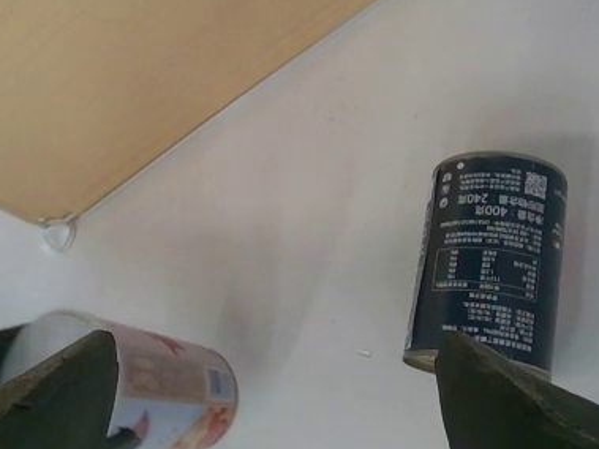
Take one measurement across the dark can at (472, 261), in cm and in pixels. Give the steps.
Real size ≈ 6.7 cm
Endpoints: (423, 256), (559, 272)
Size in the image = sqrt((559 - 423)^2 + (272 - 256)^2) = 137 px
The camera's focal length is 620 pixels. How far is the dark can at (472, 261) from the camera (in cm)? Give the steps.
Distance = focal length * real size / size in the image = 620 * 6.7 / 137 = 30.3 cm
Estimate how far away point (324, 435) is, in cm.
38.2
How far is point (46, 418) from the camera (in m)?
0.104
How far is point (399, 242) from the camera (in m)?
0.400
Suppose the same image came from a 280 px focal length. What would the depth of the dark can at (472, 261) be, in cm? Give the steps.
Distance = focal length * real size / size in the image = 280 * 6.7 / 137 = 13.7 cm
